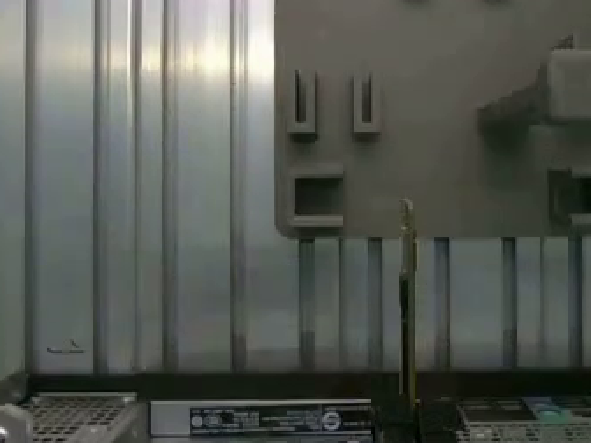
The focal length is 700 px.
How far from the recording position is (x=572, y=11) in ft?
1.26

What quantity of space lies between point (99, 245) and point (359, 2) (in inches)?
8.11

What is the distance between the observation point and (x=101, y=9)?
41.3 cm

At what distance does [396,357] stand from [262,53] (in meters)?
0.19

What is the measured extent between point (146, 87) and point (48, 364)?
170 millimetres

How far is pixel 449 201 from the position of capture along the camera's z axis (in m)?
0.40

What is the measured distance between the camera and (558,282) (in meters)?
0.40

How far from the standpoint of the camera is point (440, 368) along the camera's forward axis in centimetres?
40.8

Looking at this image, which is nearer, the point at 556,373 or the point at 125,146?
the point at 556,373

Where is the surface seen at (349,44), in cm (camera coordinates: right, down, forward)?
(3.1, -10.2, 39.5)

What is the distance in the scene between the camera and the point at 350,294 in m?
0.41

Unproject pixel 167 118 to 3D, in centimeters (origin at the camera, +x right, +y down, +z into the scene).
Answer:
(-7.4, -6.0, 41.3)

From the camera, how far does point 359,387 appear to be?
0.40 meters

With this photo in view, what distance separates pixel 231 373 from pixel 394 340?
95mm

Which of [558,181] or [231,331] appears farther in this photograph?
[231,331]

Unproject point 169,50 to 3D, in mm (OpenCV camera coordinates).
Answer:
(-73, -101, 412)

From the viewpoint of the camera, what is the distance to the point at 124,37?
0.41 m

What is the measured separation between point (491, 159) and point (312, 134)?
10.5 cm

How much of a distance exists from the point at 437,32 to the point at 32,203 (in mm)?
254

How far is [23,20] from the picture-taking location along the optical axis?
415 mm

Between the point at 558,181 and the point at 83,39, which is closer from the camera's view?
the point at 558,181
